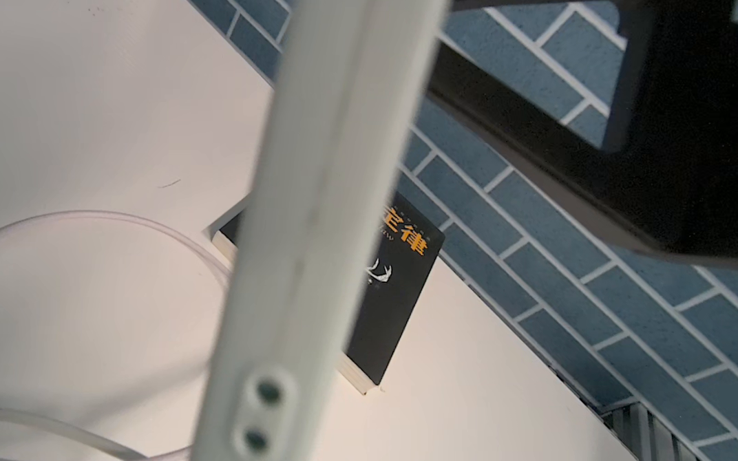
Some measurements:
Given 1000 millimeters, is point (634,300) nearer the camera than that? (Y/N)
Y

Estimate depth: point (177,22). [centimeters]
around 43.2 centimeters

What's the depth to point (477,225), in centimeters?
around 52.3 centimeters

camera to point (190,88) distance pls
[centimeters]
around 38.6 centimeters

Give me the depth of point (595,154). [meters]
around 0.084 meters

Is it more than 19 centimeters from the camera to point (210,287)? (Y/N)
Y

